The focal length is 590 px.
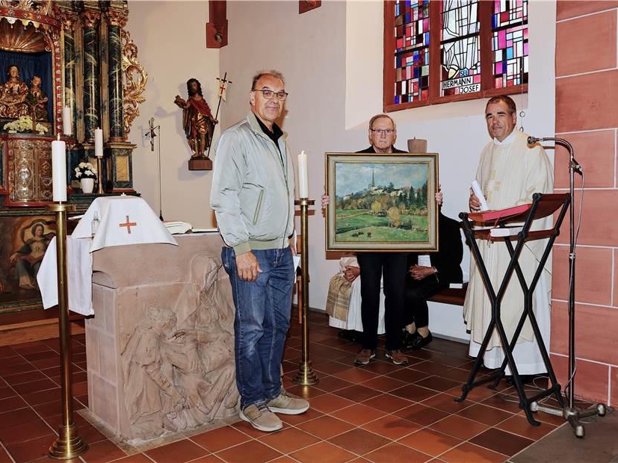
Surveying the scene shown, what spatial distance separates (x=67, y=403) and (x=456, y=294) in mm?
3248

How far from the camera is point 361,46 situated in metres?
6.79

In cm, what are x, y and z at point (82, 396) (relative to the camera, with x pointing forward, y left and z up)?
(409, 156, -114)

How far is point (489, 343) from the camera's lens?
13.9 feet

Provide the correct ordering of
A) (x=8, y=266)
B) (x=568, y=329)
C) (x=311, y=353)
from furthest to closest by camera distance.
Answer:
(x=8, y=266)
(x=311, y=353)
(x=568, y=329)

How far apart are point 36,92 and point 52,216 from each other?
1875mm

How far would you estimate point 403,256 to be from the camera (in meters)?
4.61

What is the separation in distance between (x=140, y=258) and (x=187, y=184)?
5.45m

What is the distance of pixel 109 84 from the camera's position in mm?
7560

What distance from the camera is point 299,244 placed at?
6961 millimetres

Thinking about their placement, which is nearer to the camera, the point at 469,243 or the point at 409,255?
the point at 469,243

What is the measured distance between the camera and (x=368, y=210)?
4.52 metres

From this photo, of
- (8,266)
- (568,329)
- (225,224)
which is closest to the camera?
(225,224)

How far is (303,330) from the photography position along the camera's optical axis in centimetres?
441

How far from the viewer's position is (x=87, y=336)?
3.65m

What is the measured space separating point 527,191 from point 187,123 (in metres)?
5.65

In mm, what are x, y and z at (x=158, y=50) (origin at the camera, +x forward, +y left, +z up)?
(8379, 2127, 2554)

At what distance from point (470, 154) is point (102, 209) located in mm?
3442

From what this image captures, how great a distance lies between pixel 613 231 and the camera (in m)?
3.73

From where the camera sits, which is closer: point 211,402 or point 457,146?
point 211,402

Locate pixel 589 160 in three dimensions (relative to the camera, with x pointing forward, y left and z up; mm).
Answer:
(3838, -1812, 457)

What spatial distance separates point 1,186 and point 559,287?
5985mm

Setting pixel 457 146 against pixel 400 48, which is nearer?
pixel 457 146
